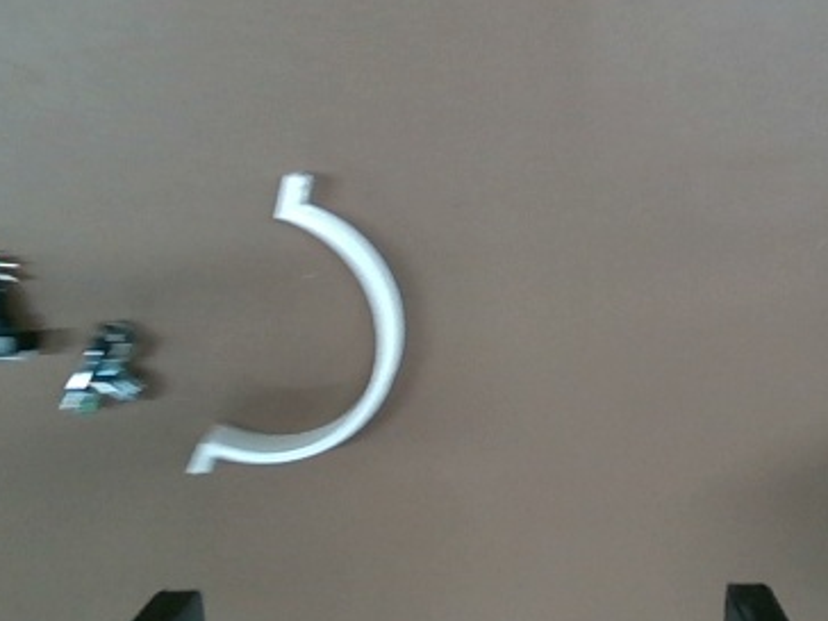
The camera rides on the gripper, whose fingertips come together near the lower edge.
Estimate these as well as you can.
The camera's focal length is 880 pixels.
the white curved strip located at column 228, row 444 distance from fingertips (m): 0.418
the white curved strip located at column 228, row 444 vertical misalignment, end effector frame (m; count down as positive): 0.076
